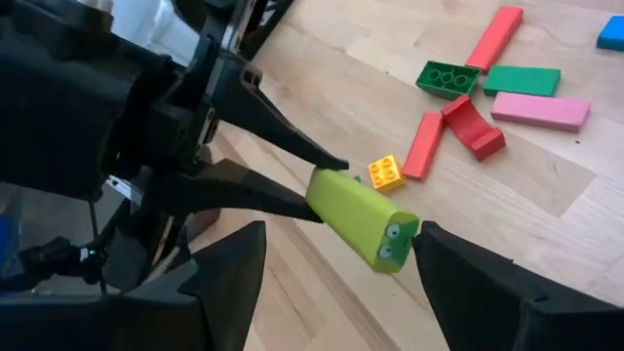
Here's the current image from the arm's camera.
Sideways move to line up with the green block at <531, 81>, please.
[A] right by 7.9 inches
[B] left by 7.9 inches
A
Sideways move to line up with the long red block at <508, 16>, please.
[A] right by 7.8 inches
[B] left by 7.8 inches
A
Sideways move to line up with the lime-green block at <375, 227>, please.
right by 0.5 inches
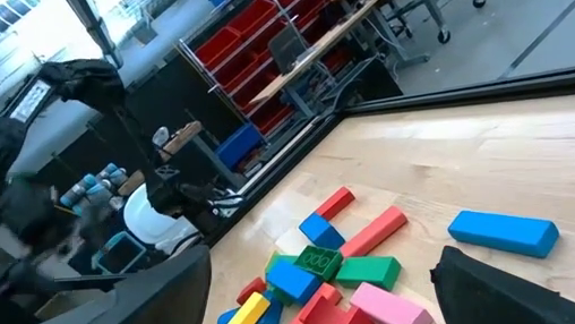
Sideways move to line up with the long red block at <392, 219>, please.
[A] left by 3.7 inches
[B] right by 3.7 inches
B
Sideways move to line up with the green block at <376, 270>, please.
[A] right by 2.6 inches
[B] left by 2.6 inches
A
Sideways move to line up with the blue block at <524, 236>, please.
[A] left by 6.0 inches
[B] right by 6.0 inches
B
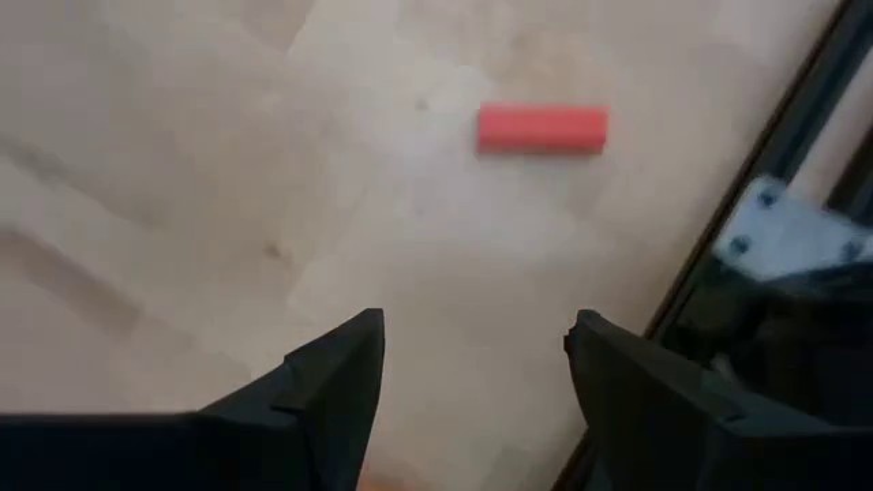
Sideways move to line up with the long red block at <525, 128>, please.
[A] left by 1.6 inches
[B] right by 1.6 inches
B
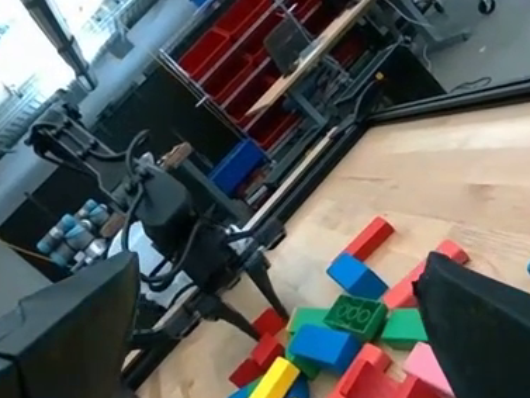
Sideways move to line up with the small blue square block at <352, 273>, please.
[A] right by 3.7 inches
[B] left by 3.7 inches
A
